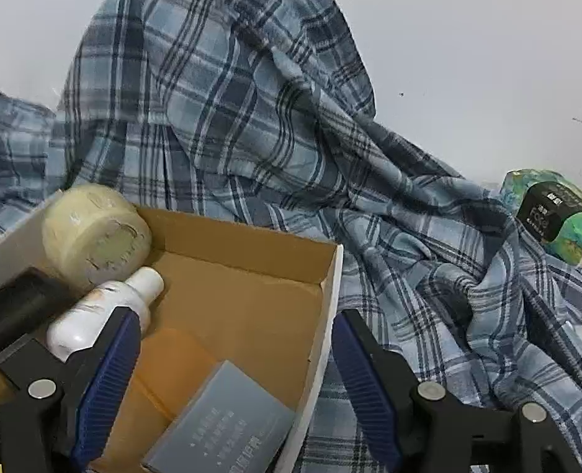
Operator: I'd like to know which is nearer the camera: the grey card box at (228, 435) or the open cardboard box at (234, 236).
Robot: Of the grey card box at (228, 435) and the open cardboard box at (234, 236), the lower depth value goes to the grey card box.
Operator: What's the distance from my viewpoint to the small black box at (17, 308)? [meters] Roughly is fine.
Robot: The small black box at (17, 308) lies at roughly 0.22m from the camera.
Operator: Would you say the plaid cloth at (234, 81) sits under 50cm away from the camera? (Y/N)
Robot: Y
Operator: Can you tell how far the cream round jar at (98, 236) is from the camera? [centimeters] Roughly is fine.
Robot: The z-distance from the camera to the cream round jar at (98, 236) is 21cm.
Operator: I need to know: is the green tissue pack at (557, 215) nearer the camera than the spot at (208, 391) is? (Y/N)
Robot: N
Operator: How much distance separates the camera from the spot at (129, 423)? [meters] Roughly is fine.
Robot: Seen from the camera, the spot at (129, 423) lies at a depth of 0.18m.
